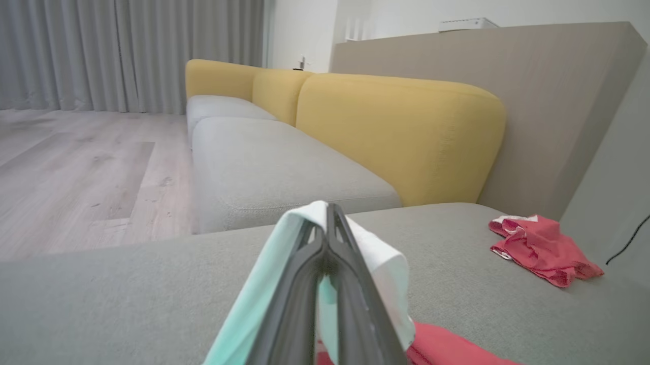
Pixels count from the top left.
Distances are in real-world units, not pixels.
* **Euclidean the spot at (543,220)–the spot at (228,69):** 271 centimetres
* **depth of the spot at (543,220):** 48 centimetres
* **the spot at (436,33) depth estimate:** 104 centimetres
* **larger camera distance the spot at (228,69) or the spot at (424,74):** the spot at (228,69)
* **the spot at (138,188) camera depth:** 125 centimetres
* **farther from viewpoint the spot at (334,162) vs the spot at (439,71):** the spot at (439,71)
